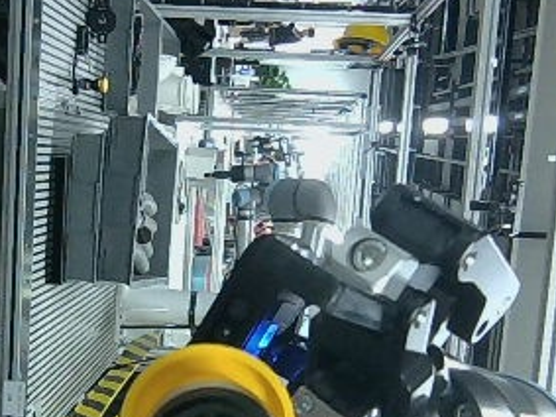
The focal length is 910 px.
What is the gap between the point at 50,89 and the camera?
2075mm

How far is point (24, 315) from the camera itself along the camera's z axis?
2004 mm

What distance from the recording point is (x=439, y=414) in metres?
0.302

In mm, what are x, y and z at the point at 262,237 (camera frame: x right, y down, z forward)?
(-6, 11, 360)

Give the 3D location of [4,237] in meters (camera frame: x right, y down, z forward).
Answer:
(-0.610, 0.062, 1.989)

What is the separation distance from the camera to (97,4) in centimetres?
247.6

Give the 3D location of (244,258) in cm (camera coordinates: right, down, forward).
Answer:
(-1.3, 1.9, 35.4)

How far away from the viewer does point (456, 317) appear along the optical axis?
28.9 cm

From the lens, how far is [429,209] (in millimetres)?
279

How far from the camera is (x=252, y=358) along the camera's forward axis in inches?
8.21

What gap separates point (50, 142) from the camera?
210.2 cm

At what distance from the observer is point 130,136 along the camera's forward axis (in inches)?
90.18

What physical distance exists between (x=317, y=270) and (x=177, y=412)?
0.477 ft

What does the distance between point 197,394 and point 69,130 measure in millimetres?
2163

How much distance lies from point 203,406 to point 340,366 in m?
0.093
